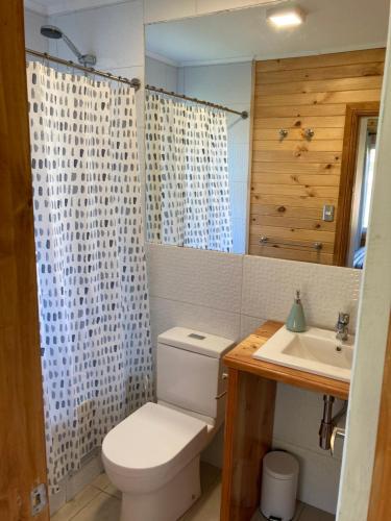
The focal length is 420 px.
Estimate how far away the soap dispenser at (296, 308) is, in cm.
191.8
